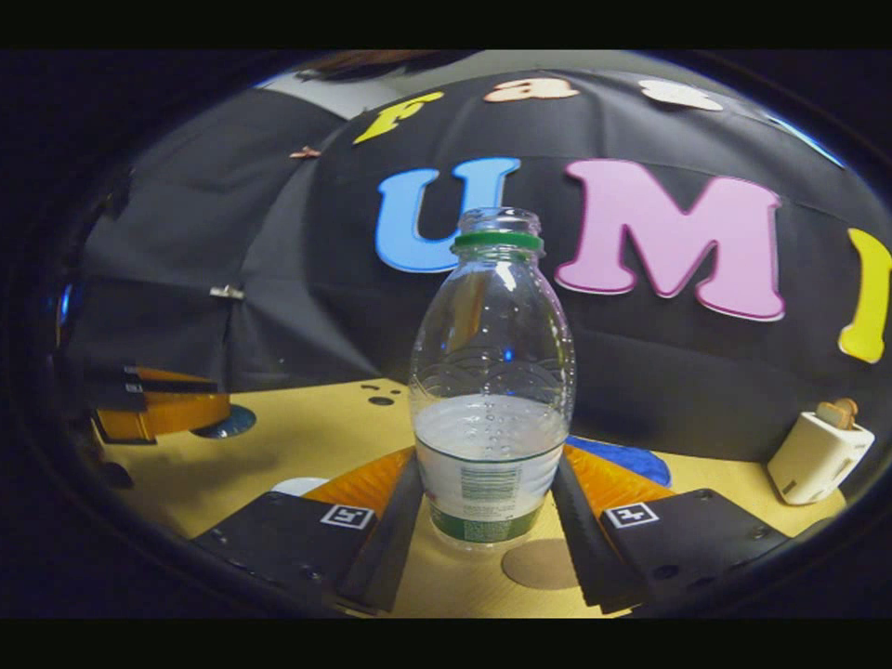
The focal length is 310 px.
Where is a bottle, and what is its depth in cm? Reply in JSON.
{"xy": [495, 351], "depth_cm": 9.5}
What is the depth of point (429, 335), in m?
0.104
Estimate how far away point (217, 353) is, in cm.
63.8
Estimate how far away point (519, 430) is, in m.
0.099
